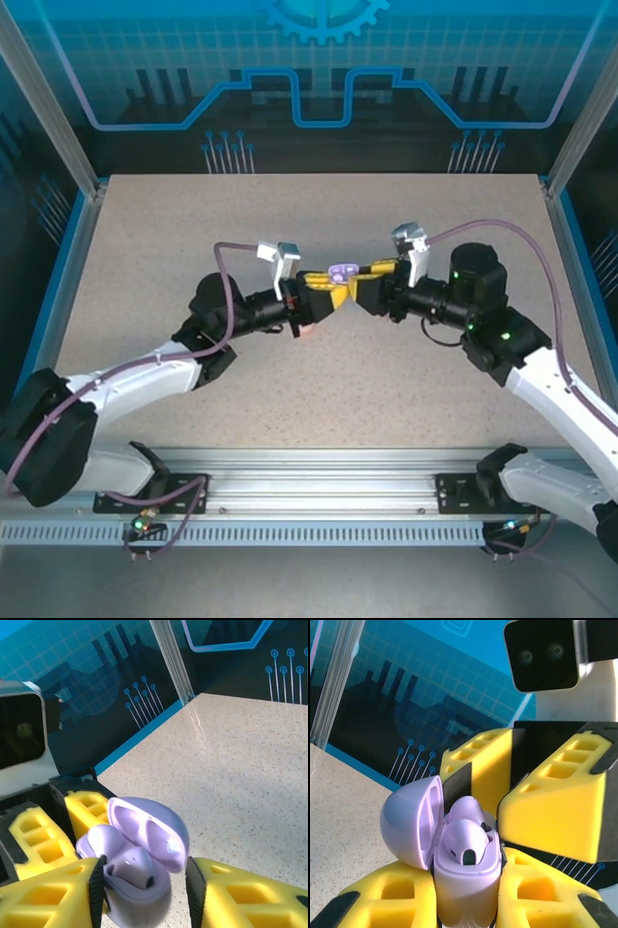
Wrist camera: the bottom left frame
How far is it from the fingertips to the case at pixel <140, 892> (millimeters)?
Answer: about 8 millimeters
